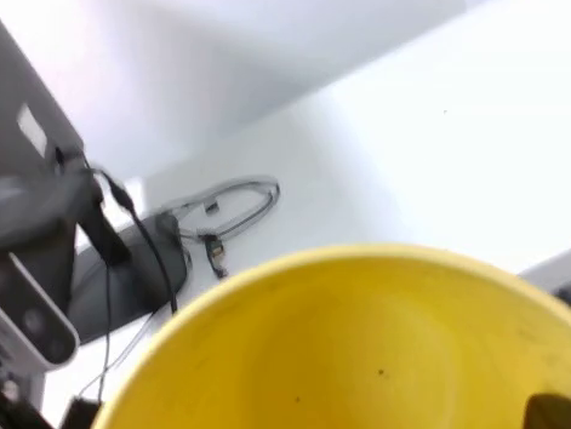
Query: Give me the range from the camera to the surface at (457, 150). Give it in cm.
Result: It's about 73.5 cm away.
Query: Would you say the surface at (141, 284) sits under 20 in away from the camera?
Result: no
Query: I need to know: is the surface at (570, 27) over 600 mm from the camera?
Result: yes
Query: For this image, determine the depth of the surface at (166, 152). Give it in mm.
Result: Estimated at 1024 mm.
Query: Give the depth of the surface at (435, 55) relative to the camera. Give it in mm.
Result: Its depth is about 922 mm.
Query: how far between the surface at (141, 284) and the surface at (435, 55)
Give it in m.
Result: 0.463 m or so.
